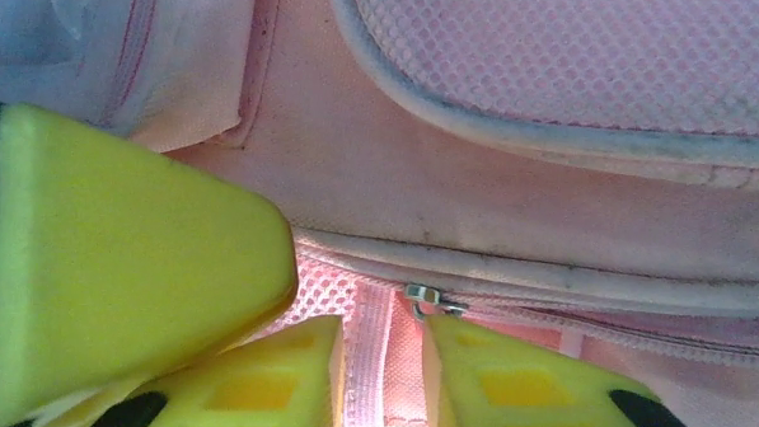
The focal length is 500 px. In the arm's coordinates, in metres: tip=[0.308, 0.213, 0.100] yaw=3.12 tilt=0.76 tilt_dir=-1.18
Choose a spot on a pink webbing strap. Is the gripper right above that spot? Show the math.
Pink webbing strap: at (376, 355)
Going straight down, the gripper lands at: (421, 327)
Gap right in the picture ~ -0.011 m
Gap up in the picture ~ -0.006 m
Picture right, in the arm's axes = (cos(yaw), sin(yaw)) = (cos(3.12), sin(3.12)) = (-1.000, 0.022)
Picture up, in the arm's axes = (-sin(yaw), cos(yaw)) = (-0.022, -1.000)
Move = gap right * picture right + gap up * picture up = -0.011 * (-1.000, 0.022) + (-0.006) * (-0.022, -1.000) = (0.011, 0.006) m
Target = tip + move = (0.308, 0.213) + (0.011, 0.006) = (0.319, 0.219) m
Length of the move = sqrt(0.011**2 + 0.006**2) = 0.013 m
Lined up (within 0.02 m)? 0.013 < 0.02, so yes
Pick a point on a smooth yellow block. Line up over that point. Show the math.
Smooth yellow block: at (107, 253)
Going straight down, the gripper lands at: (421, 327)
Gap right in the picture ~ -0.012 m
Gap up in the picture ~ 0.015 m
Picture right, in the arm's axes = (cos(yaw), sin(yaw)) = (cos(3.12), sin(3.12)) = (-1.000, 0.022)
Picture up, in the arm's axes = (-sin(yaw), cos(yaw)) = (-0.022, -1.000)
Move = gap right * picture right + gap up * picture up = -0.012 * (-1.000, 0.022) + 0.015 * (-0.022, -1.000) = (0.012, -0.015) m
Target = tip + move = (0.308, 0.213) + (0.012, -0.015) = (0.320, 0.198) m
Length of the move = sqrt(0.012**2 + (-0.015)**2) = 0.019 m
Lined up already (within 0.02 m)? 0.019 < 0.02, so yes
